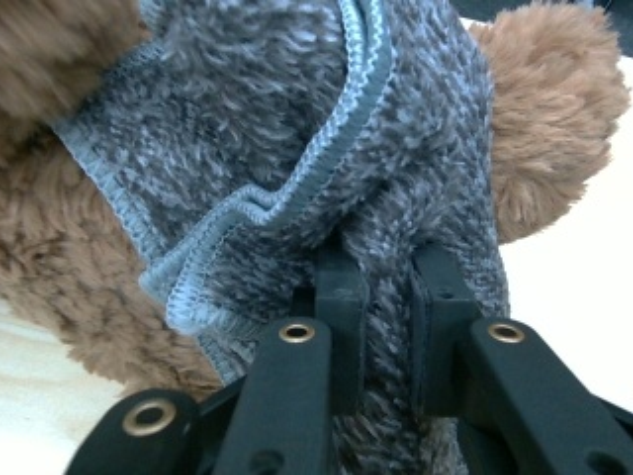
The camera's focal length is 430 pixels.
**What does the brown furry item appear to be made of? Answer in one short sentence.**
It appears to be made of soft synthetic plush fur.

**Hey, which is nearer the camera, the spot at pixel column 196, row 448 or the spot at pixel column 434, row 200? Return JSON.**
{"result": "spot at pixel column 196, row 448"}

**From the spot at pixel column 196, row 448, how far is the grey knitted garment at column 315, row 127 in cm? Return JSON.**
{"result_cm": 5}

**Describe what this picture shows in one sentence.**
A black two-fingered gripper is pinching a fuzzy grey cloth with light blue edging, which lies over a brown furry plush item on a light surface.

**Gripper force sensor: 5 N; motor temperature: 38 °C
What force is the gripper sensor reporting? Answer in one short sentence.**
The gripper force sensor reports 5 N.

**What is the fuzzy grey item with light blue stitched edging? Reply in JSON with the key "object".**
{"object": "cloth"}

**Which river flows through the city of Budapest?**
The Danube

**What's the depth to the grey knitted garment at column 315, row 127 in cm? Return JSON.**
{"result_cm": 8}

